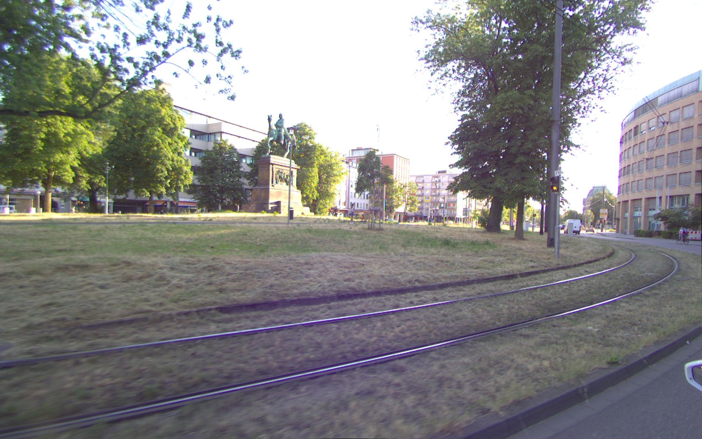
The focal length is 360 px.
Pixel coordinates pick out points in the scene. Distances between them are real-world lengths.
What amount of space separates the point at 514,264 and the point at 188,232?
10.8m

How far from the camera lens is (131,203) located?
261 feet

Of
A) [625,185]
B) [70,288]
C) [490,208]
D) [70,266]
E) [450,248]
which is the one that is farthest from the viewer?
[625,185]

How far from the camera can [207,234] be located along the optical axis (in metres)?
12.8

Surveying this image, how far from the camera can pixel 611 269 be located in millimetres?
11103

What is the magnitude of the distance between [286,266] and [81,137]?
119ft

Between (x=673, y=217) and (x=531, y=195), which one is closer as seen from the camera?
(x=531, y=195)

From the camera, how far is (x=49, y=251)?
775cm

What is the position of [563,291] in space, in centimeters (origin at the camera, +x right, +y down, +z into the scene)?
(436, 137, 749)

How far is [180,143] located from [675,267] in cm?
4794

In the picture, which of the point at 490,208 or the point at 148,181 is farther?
the point at 148,181

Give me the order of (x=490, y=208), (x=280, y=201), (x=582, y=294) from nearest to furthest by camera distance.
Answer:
(x=582, y=294)
(x=490, y=208)
(x=280, y=201)

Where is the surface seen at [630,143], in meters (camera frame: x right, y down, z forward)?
(56.46, -15.42, 73.46)

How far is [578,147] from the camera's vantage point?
25.2m

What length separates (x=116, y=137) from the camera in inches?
1677

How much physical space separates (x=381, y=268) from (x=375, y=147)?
13.6 m

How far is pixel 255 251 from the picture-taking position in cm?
903

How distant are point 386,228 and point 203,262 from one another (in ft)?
45.7

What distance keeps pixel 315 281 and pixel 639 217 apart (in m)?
83.0

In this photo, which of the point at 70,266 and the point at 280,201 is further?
the point at 280,201

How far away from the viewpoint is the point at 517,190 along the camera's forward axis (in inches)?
695

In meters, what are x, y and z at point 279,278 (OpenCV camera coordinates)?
(-1.37, 1.00, 6.63)

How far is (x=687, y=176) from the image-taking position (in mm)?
57772
